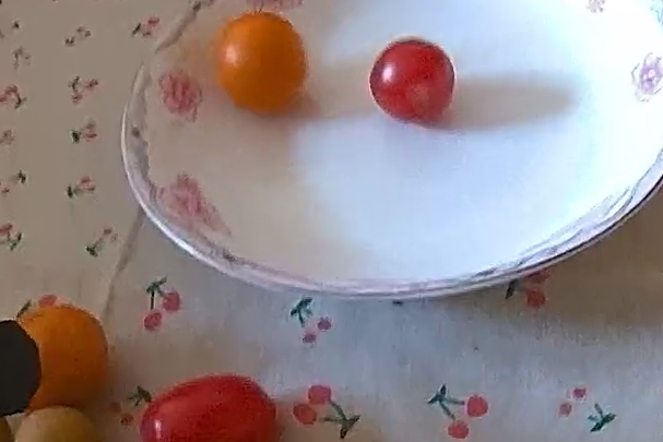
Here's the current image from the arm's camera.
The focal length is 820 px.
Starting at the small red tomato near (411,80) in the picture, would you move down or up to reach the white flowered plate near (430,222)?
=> down
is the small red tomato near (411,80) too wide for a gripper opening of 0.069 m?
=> no
